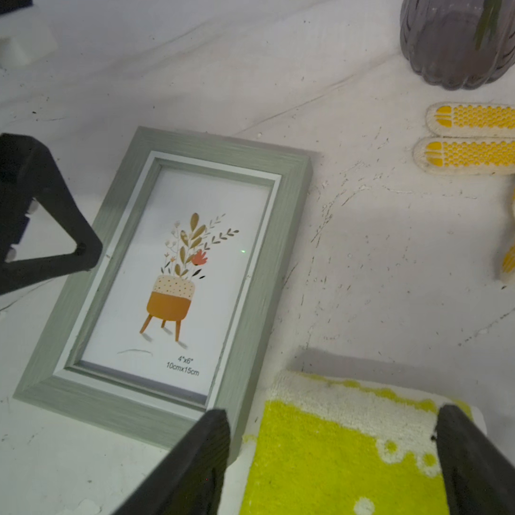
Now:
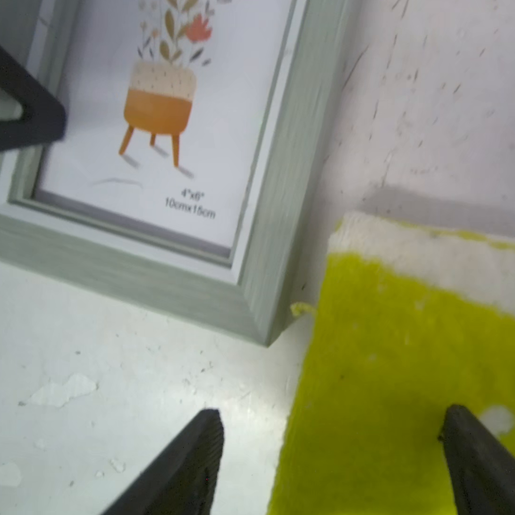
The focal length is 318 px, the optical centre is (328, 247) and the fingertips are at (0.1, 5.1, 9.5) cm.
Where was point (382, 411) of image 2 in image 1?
[295, 509]
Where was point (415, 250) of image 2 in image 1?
[315, 396]
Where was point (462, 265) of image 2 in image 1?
[342, 404]
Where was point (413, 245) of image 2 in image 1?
[314, 392]
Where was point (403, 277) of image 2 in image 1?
[307, 414]
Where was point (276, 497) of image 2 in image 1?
out of view
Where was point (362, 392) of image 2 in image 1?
[283, 496]
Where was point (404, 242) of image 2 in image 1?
[309, 391]
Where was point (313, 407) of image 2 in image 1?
[252, 509]
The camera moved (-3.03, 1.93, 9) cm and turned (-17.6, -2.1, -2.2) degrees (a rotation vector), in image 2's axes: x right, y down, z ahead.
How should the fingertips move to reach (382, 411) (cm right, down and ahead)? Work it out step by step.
Same point in image 1: (295, 509)
Lens distortion: small
Corrected for the turn = (295, 509) rotated by (17.6, 2.1, 2.2) degrees = (305, 373)
Parallax in x = 305 - 382 = -77 px
Pixels from centre = 305 - 328 = -23 px
Depth = (focal length × move right - pixels from centre × move ahead) / parallax = (318 × (-3.03) - (-23) × 9) / (-77) = (-963.54 - (-207)) / (-77) = -756.54 / (-77) = 9.8 cm
Right of the camera ≈ 1.7 cm
Down from the camera ≈ 4.8 cm
Offset = (right, down, depth) - fingertips = (1.7, 4.8, 9.8) - (0.1, 5.1, 9.5) = (1.6, -0.3, 0.3) cm
Between the fingers? yes
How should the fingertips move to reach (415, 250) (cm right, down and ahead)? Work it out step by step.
Same point in image 1: (315, 396)
Lens distortion: small
Corrected for the turn = (315, 396) rotated by (17.6, 2.1, 2.2) degrees = (324, 288)
Parallax in x = 324 - 415 = -91 px
Pixels from centre = 324 - 328 = -4 px
Depth = (focal length × move right - pixels from centre × move ahead) / parallax = (318 × (-3.03) - (-4) × 9) / (-91) = (-963.54 - (-36)) / (-91) = -927.54 / (-91) = 10.2 cm
Right of the camera = (x - centre x) × depth / focal length = (415 - 328) × 10.2 / 318 = 2.8 cm
Down from the camera = (y - centre y) × depth / focal length = (250 - 247) × 10.2 / 318 = 0.1 cm
Offset = (right, down, depth) - fingertips = (2.8, 0.1, 10.2) - (0.1, 5.1, 9.5) = (2.7, -5.0, 0.7) cm
Between the fingers? no
